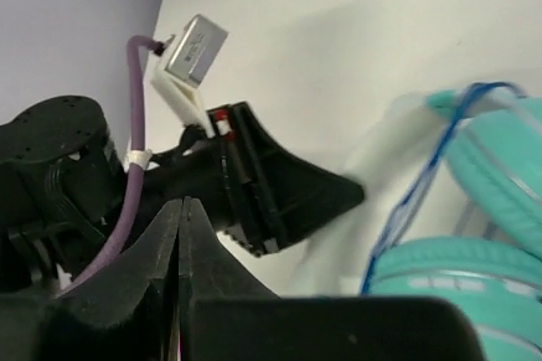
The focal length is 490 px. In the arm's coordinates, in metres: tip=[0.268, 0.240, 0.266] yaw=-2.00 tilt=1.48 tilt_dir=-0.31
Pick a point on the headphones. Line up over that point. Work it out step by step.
Headphones: pixel (522, 156)
Where the gripper would land: (426, 279)
Offset right in the picture ≈ 0.050 m
Offset up in the picture ≈ 0.042 m
Picture right, in the arm's axes = (cos(yaw), sin(yaw)) = (cos(-2.00), sin(-2.00)) = (-0.416, -0.909)
Picture up, in the arm's axes = (-sin(yaw), cos(yaw)) = (0.909, -0.416)
Move = offset right · picture right + offset up · picture up = 0.050 · (-0.416, -0.909) + 0.042 · (0.909, -0.416) = (0.017, -0.063) m
New position = tip + move = (0.268, 0.240) + (0.017, -0.063) = (0.285, 0.177) m
Distance to move = √(0.017² + (-0.063)²) = 0.065 m
Already lined up (within 0.02 m)? 0.065 ≥ 0.02, so no
